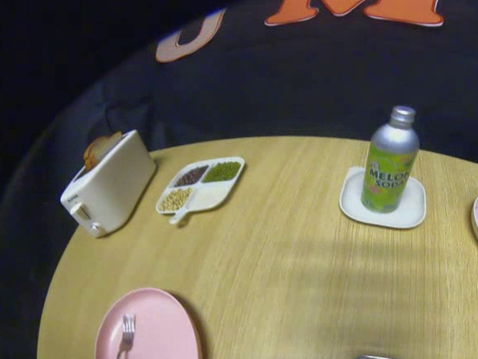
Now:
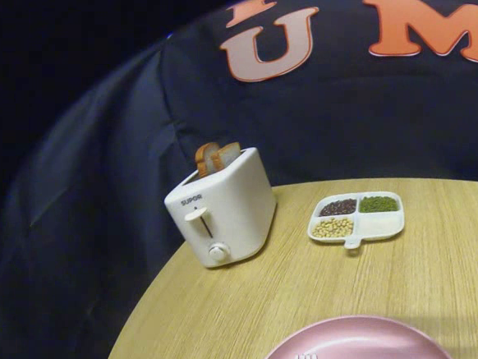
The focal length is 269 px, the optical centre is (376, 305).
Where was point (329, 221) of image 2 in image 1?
[176, 192]
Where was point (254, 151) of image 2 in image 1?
[132, 135]
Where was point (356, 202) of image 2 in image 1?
[206, 170]
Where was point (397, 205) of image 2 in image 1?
[235, 173]
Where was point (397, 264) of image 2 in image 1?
[208, 236]
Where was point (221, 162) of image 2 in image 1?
[97, 158]
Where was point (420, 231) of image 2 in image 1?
[244, 200]
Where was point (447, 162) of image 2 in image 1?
[329, 115]
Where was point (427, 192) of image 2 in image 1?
[282, 154]
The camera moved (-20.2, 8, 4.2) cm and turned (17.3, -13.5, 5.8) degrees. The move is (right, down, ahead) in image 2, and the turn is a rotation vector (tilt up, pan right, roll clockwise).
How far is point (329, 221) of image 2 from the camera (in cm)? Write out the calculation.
Match in image 1: (176, 192)
Lens distortion: too large to triangulate
Estimated depth ≈ 42.7 cm
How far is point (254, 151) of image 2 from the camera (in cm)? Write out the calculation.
Match in image 1: (132, 135)
Lens distortion: too large to triangulate
Estimated depth ≈ 36.7 cm
